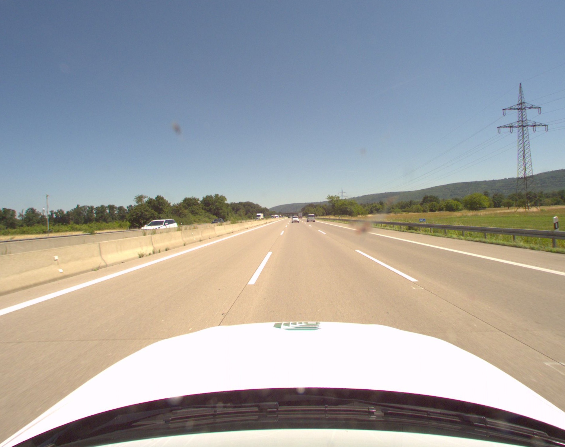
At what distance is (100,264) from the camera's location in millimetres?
9459

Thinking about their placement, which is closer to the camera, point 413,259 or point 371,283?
point 371,283

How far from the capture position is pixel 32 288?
6.98 m

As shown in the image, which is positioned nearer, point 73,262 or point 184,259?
point 73,262

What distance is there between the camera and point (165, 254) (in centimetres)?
1253

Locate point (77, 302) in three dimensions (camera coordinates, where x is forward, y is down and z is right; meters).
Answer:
(5.57, 1.45, -3.80)

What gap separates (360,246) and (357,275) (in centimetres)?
694

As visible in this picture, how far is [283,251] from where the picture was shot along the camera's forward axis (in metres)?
12.7

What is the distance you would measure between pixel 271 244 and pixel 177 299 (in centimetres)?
985

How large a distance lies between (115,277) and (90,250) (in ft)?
7.43

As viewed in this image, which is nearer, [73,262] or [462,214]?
[73,262]

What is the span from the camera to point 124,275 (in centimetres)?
822

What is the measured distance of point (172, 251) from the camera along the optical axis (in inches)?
548

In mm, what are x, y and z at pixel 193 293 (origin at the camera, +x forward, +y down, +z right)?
(5905, 1385, -1777)

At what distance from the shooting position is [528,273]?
22.4ft

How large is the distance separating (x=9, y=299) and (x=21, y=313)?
51.1 inches

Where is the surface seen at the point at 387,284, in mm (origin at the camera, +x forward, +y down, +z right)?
(6155, 1289, 2284)

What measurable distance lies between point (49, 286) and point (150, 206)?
70.9 m

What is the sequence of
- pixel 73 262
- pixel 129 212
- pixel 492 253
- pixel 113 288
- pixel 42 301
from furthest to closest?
pixel 129 212, pixel 492 253, pixel 73 262, pixel 113 288, pixel 42 301

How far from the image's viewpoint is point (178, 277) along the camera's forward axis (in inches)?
302

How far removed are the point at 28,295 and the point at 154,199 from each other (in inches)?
2858

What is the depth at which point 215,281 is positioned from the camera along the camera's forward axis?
6.99m

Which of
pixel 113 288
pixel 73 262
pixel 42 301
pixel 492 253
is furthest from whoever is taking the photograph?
pixel 492 253
